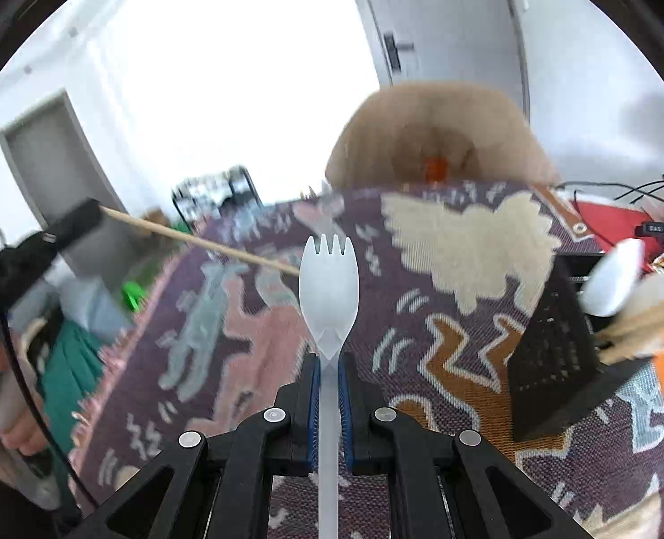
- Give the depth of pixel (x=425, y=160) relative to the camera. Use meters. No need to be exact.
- About 0.61 m
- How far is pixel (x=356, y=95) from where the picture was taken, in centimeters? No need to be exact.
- About 137 cm
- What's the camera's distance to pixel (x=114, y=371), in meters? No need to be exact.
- About 0.32 m
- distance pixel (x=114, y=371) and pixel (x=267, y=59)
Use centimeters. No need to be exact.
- About 172 cm
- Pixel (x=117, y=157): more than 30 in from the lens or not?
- Yes
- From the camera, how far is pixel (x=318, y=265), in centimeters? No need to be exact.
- About 13 cm
